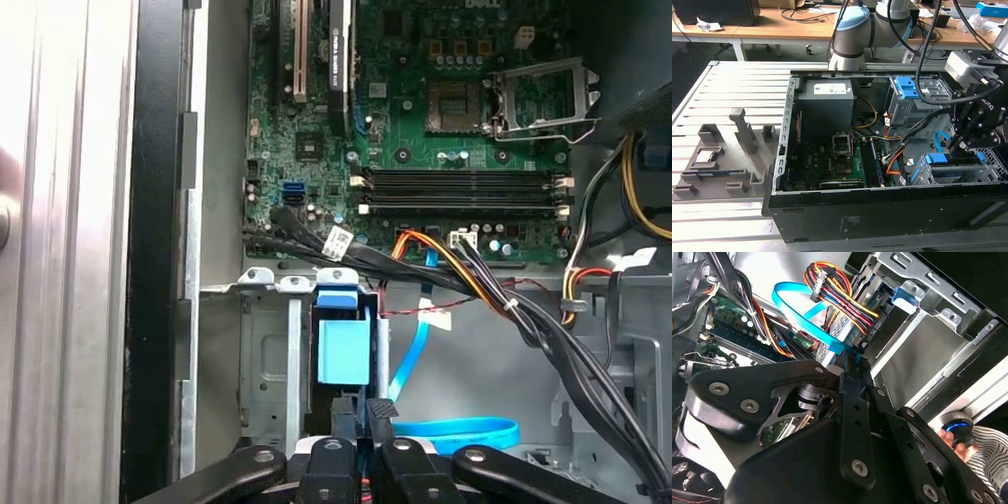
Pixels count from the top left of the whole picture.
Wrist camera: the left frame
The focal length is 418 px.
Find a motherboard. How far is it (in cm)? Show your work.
Location: (462, 117)
Endpoints: (248, 122), (581, 134)
Size in the image = sqrt((581 - 248)**2 + (134 - 122)**2) = 333 px
True size ~ 24.6 cm
Depth = focal length * true size / size in the image = 418 * 24.6 / 333 = 30.9 cm
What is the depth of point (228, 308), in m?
0.30
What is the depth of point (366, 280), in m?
0.29
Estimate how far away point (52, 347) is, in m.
0.34
